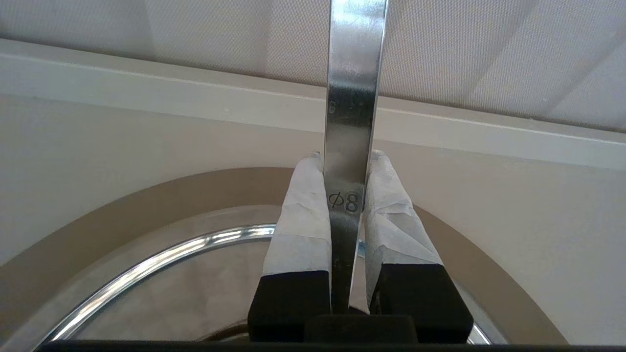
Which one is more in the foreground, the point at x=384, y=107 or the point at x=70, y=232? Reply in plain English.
The nearer one is the point at x=70, y=232.

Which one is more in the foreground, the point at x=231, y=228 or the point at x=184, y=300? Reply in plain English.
The nearer one is the point at x=184, y=300.

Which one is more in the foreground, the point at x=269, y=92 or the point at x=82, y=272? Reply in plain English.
The nearer one is the point at x=82, y=272.

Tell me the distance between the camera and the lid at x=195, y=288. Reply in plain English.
Its depth is about 15.4cm.

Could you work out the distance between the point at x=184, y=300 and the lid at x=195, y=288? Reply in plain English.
Somewhere around 0.7cm.

